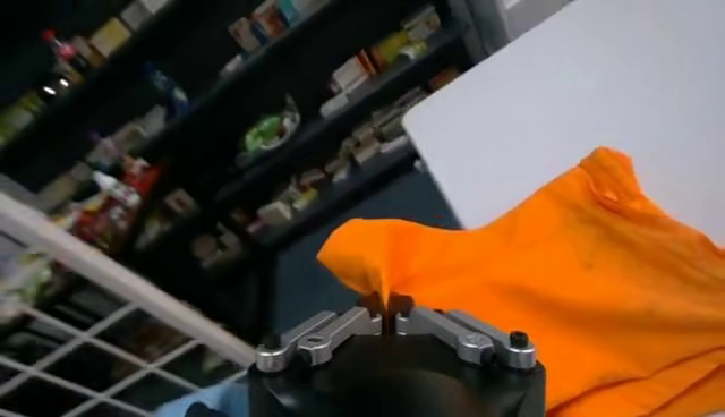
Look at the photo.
How much farther pixel (x=343, y=135) is than pixel (x=199, y=47) from the camera: 0.33 metres.
Judging by eye, pixel (x=424, y=71) is 1.73 metres from the camera.
Seen from the camera, pixel (x=691, y=220) lies at a depth of 0.27 metres.
Comparing how far pixel (x=279, y=69) and pixel (x=627, y=74) are from the camera, the nearer is pixel (x=627, y=74).
Along the camera's viewing axis, pixel (x=94, y=130) is 1.70 metres out.
